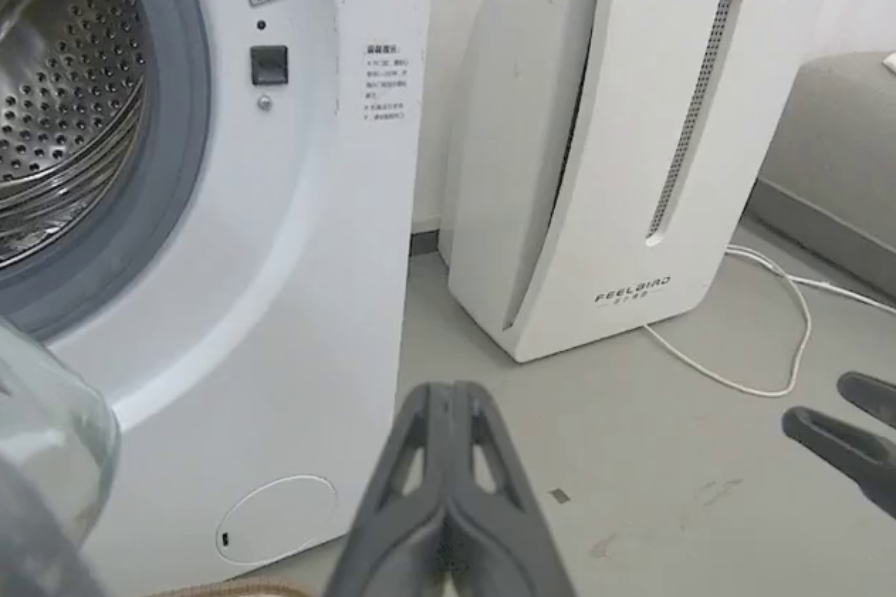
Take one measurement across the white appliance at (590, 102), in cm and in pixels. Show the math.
True span ≈ 39.7 cm
Endpoints: (468, 79), (770, 136)
Span in pixels = √((770 − 468)² + (136 − 79)²) = 307 px
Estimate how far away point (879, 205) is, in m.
1.104
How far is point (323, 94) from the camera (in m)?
0.428
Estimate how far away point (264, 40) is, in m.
0.396
